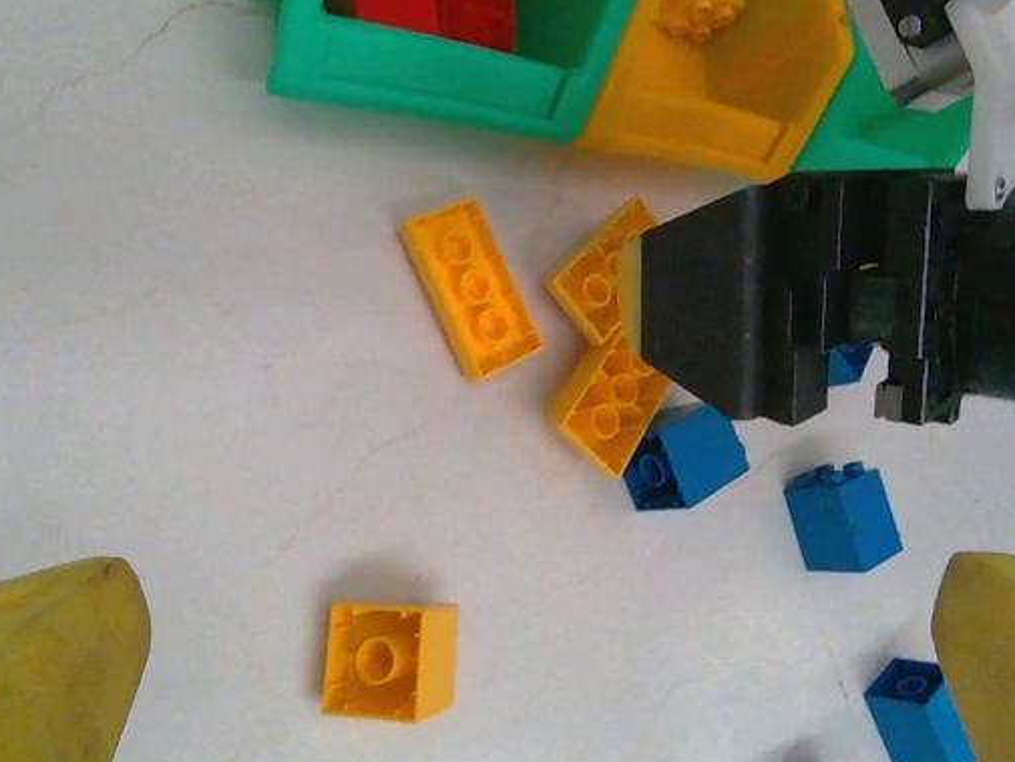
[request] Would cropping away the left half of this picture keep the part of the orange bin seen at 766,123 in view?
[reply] Yes.
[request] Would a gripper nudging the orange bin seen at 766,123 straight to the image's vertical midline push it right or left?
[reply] Left.
